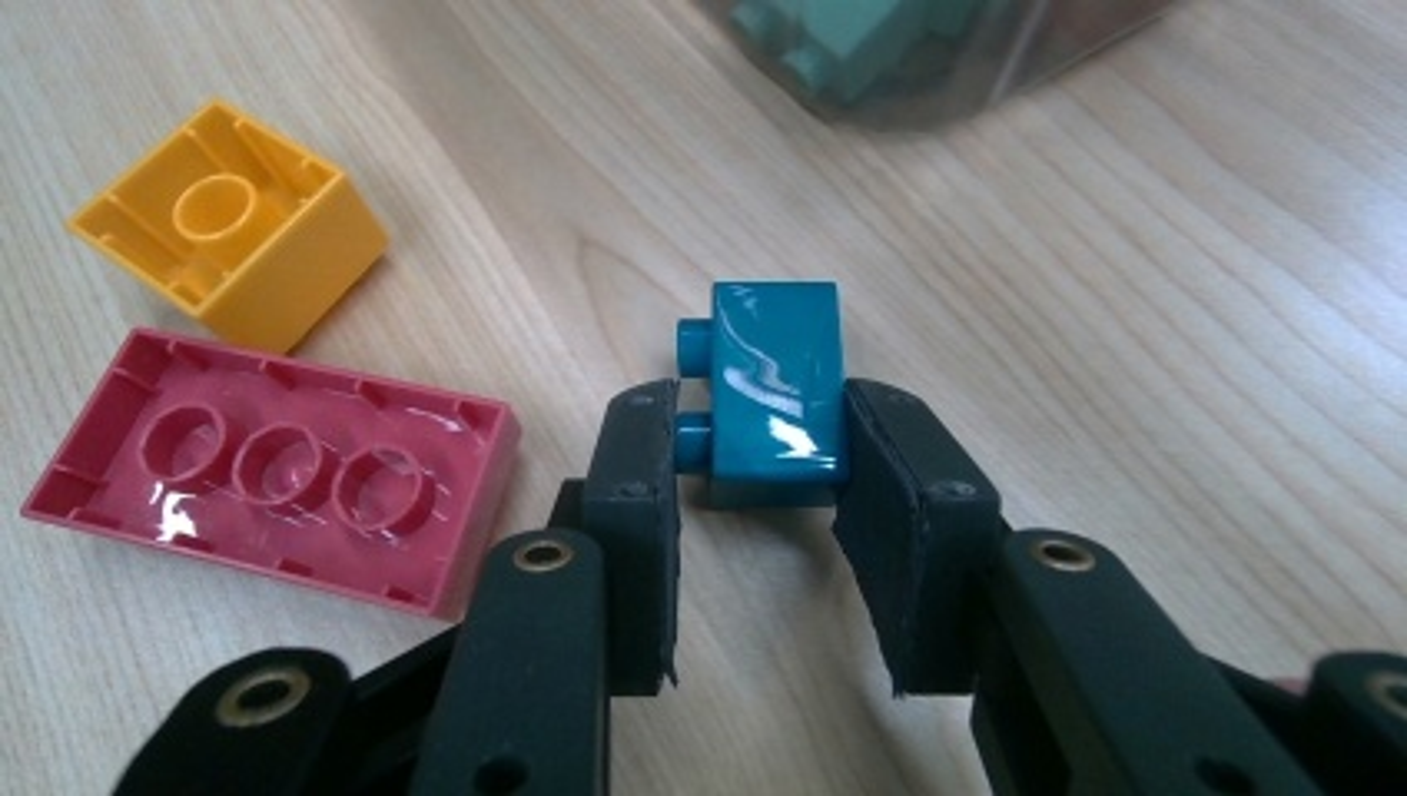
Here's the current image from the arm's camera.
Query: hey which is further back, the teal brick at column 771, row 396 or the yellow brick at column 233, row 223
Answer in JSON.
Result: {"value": "yellow brick"}
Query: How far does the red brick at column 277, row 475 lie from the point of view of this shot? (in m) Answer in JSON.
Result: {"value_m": 0.108}
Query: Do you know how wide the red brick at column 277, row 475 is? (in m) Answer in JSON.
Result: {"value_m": 0.030}
